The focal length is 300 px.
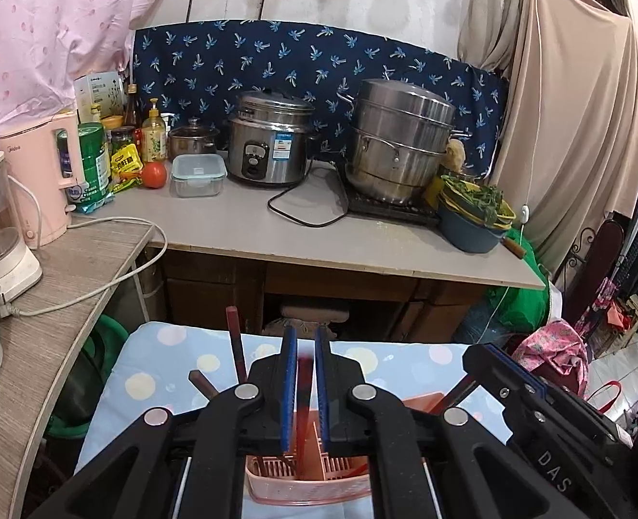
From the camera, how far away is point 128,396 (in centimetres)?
31.2

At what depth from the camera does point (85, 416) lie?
16.06 inches

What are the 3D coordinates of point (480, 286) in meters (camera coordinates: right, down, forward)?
(0.515, 0.087, 0.846)

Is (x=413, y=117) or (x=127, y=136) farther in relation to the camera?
(x=127, y=136)

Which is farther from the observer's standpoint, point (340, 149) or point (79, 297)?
point (340, 149)

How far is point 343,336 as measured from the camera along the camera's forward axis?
1220 millimetres

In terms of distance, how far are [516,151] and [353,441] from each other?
121.5 cm

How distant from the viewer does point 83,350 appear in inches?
17.88

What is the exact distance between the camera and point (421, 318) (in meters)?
0.924

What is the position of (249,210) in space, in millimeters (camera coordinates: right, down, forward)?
(-170, -121, 712)

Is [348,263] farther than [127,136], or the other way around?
[127,136]

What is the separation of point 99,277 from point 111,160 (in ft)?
1.728

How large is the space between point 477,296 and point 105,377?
1.085 meters

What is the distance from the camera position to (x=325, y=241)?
0.656 meters

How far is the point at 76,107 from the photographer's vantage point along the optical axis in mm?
602

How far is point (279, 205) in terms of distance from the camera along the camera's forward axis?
0.754 m

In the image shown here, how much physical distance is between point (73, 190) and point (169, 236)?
29.3 centimetres
